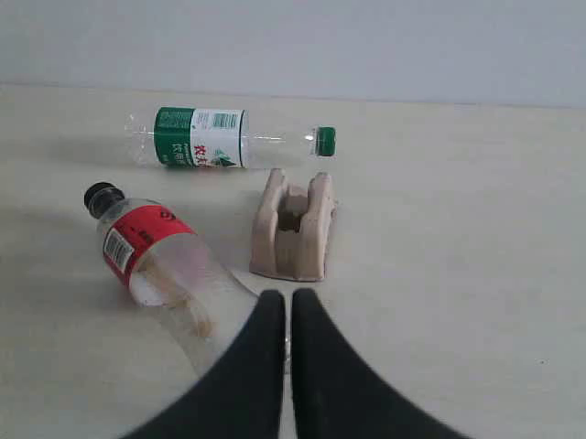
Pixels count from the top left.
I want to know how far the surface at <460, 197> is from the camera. Close to 467 mm.
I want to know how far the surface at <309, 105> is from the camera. Close to 648 mm.
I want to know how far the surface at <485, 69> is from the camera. Close to 620 mm.
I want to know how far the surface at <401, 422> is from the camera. Close to 62 mm.
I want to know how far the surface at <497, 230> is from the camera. Close to 424 mm.
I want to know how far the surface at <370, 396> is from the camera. Close to 70 mm.
